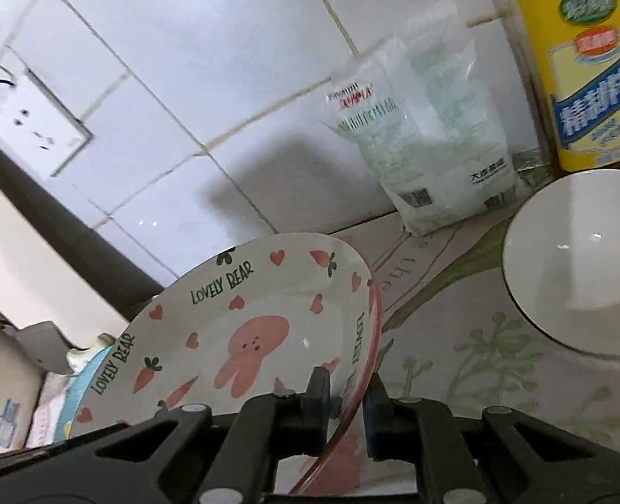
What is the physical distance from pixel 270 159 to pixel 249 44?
0.343ft

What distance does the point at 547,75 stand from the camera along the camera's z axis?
19.2 cm

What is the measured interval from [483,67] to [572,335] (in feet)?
0.613

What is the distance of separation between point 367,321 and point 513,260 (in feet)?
0.319

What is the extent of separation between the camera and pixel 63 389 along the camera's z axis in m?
0.511

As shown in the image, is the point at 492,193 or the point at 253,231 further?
the point at 253,231

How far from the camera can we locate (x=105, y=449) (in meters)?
0.068

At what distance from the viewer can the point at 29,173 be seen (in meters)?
0.361

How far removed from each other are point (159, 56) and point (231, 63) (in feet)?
0.190

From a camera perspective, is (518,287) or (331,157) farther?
(331,157)

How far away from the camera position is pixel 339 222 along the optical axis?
382 millimetres

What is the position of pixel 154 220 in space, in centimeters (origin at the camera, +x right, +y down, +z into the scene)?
(-16.2, -3.4, 40.5)

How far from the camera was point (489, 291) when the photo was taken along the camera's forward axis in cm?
25.1

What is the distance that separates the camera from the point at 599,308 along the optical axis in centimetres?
19.3

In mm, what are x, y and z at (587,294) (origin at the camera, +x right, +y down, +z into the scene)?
(160, 21, 197)

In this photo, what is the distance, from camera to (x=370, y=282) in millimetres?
157

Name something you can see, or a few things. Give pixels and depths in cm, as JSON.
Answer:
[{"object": "yellow-labelled bottle", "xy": [587, 71], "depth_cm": 17.8}, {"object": "white bowl", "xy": [609, 264], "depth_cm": 19.1}, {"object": "wall socket", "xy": [40, 131], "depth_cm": 31.5}, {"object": "white tiled wall", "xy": [217, 15], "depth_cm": 24.6}, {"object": "white bag", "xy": [432, 137], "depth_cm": 25.6}, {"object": "flowered tablecloth", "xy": [542, 391], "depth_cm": 19.2}]

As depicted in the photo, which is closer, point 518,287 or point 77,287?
point 518,287
